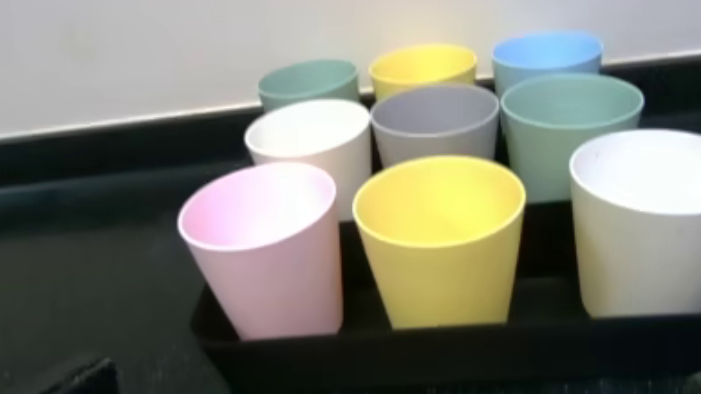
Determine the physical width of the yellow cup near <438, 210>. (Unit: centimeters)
6.6cm
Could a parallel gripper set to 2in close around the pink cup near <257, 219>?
no
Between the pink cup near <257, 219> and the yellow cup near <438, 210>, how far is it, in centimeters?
9.1cm
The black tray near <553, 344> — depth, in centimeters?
26.1cm
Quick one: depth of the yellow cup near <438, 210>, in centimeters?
29.3cm
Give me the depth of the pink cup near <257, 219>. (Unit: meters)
0.295m
